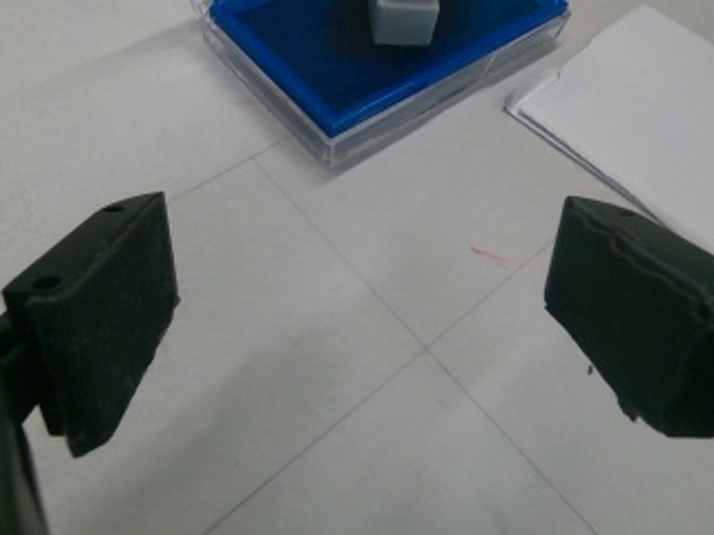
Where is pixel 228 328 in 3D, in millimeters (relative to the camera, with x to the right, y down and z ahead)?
(-39, 19, 145)

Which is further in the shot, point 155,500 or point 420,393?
point 420,393

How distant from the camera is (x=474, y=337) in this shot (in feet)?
0.50

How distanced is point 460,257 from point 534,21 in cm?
11.7

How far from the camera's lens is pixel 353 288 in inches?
6.15

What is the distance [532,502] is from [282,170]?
131 millimetres

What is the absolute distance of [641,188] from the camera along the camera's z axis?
0.617 feet

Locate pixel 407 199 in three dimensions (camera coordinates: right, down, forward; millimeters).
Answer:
(18, -25, 176)

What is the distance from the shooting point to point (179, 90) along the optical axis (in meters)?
0.19

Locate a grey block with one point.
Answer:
(404, 21)

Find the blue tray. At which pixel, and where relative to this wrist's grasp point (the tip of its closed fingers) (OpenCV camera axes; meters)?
(349,67), offset (-0.002, -0.072, 0.077)

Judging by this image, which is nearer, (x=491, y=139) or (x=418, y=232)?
(x=418, y=232)

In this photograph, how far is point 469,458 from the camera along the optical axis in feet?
0.45

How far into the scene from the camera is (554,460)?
0.453ft

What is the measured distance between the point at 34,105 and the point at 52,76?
0.054ft

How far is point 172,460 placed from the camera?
126 mm

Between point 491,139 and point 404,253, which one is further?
point 491,139

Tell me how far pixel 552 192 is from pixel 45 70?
20.4cm

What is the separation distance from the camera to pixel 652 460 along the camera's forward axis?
14.1 centimetres
